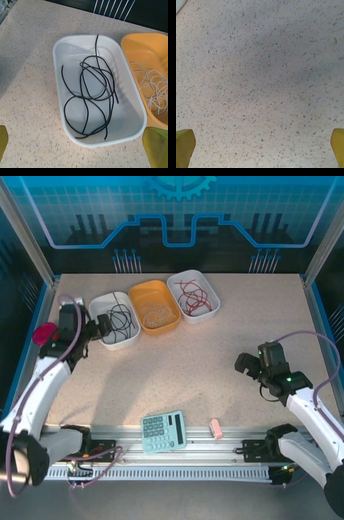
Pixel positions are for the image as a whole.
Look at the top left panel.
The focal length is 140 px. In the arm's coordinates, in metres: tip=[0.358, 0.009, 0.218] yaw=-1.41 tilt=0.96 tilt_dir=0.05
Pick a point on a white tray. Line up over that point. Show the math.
White tray: pixel (128, 115)
Where the gripper would land: (59, 147)
Error right in the picture ~ 0.147 m
Error up in the picture ~ 0.064 m
Picture right, in the arm's axes = (cos(yaw), sin(yaw)) = (cos(-1.41), sin(-1.41)) = (0.160, -0.987)
Picture up, in the arm's axes = (-sin(yaw), cos(yaw)) = (0.987, 0.160)
Move = error right * picture right + error up * picture up = 0.147 * (0.160, -0.987) + 0.064 * (0.987, 0.160) = (0.087, -0.135) m
Goal = tip + move = (0.358, 0.009) + (0.087, -0.135) = (0.445, -0.126) m
Distance to move = sqrt(0.087**2 + (-0.135)**2) = 0.161 m
Lined up already (within 0.02 m)? 0.161 >= 0.02, so no
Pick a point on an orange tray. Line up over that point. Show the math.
Orange tray: pixel (149, 45)
Where the gripper would land: (59, 147)
Error right in the picture ~ 0.248 m
Error up in the picture ~ 0.271 m
Picture right, in the arm's axes = (cos(yaw), sin(yaw)) = (cos(-1.41), sin(-1.41)) = (0.160, -0.987)
Picture up, in the arm's axes = (-sin(yaw), cos(yaw)) = (0.987, 0.160)
Move = error right * picture right + error up * picture up = 0.248 * (0.160, -0.987) + 0.271 * (0.987, 0.160) = (0.307, -0.201) m
Goal = tip + move = (0.358, 0.009) + (0.307, -0.201) = (0.665, -0.192) m
Distance to move = sqrt(0.307**2 + (-0.201)**2) = 0.367 m
Lined up already (within 0.02 m)? 0.367 >= 0.02, so no
